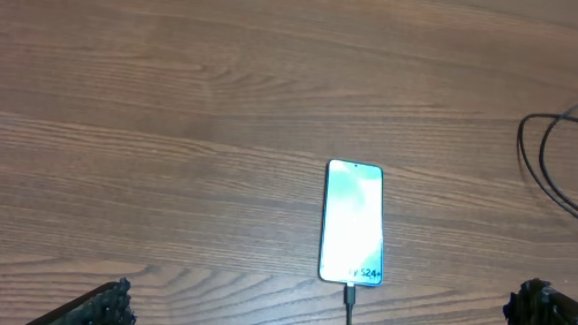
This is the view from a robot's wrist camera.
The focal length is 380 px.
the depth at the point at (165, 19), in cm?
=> approx. 57.2 centimeters
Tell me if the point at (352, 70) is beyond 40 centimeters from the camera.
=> yes
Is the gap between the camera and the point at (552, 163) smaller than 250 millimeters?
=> no
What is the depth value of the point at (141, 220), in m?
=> approx. 0.433 meters
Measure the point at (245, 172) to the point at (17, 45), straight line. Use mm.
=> approx. 346 millimeters
